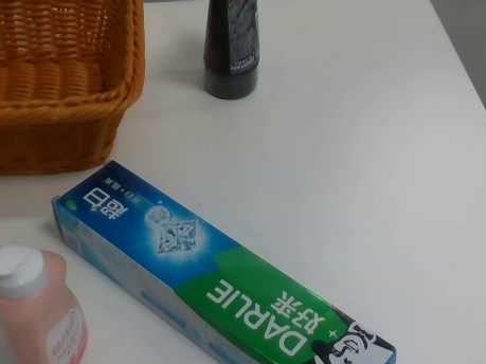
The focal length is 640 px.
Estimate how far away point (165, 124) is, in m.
0.535
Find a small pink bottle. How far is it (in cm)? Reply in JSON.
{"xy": [35, 317], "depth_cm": 33.7}
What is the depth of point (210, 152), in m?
0.514
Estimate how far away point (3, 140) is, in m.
0.449
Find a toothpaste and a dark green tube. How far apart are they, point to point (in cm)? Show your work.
Toothpaste: at (222, 291), depth ≈ 38.7 cm
Dark green tube: at (233, 48), depth ≈ 51.3 cm
Gap in the image plane ≈ 18.9 cm
Depth gap = 51.3 - 38.7 = 12.6 cm
Total distance = √(gap in the image plane² + depth gap²) = √(18.9² + 12.6²) = 22.7 cm
